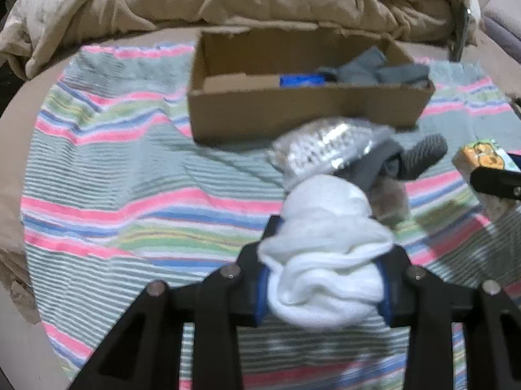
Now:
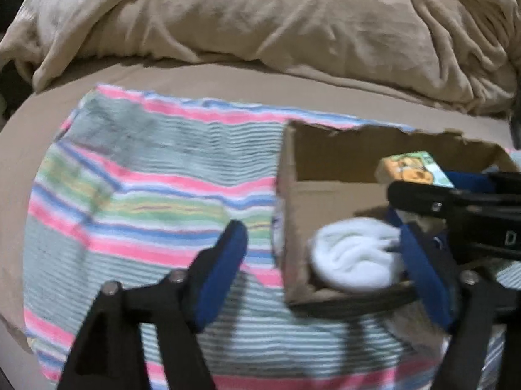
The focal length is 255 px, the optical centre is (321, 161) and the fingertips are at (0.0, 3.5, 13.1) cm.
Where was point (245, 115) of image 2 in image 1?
[186, 47]
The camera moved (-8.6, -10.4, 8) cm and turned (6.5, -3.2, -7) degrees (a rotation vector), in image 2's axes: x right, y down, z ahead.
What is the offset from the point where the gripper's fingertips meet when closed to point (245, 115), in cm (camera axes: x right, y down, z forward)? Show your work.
Match in image 1: (186, 47)
Lens distortion: too large to triangulate
Depth ≈ 26.2 cm
Right of the camera ≈ -8.1 cm
Down from the camera ≈ -4.9 cm
Offset = (right, down, depth) - fingertips = (-8.1, -4.9, 26.2) - (0.0, 3.5, 13.1) = (-8.1, -8.4, 13.1) cm
Between the fingers? no
